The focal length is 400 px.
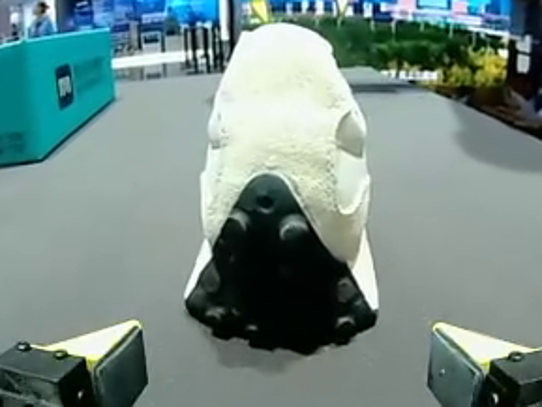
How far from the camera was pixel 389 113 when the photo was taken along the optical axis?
0.538 metres

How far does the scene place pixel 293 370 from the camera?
0.500 ft

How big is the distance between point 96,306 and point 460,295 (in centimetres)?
18.9

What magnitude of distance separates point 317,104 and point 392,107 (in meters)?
0.485

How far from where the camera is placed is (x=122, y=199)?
1.015 feet

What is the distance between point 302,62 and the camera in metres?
0.133

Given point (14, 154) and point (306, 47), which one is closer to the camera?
point (306, 47)

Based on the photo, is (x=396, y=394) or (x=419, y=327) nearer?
(x=396, y=394)

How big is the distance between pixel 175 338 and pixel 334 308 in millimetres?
74

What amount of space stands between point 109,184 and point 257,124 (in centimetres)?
25.0

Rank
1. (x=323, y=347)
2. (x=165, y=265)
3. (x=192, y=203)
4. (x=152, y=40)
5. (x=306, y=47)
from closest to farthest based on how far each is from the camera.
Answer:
(x=306, y=47) < (x=323, y=347) < (x=165, y=265) < (x=192, y=203) < (x=152, y=40)

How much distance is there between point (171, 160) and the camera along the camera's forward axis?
1.284 feet

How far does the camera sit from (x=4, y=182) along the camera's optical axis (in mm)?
357

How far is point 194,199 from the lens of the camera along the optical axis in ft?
1.005

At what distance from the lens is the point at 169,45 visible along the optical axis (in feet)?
16.029

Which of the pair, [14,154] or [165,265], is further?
[14,154]

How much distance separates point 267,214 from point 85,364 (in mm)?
76

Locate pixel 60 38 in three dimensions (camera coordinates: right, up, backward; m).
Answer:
(-0.285, 0.214, -0.444)

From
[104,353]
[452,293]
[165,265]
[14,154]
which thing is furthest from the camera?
[14,154]

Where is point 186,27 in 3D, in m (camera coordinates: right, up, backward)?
(-1.154, 2.316, -4.824)

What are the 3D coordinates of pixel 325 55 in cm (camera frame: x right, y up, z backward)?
(2.0, 5.5, -13.9)

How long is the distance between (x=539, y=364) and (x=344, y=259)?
9.4cm

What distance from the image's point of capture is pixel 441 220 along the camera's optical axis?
0.845 ft
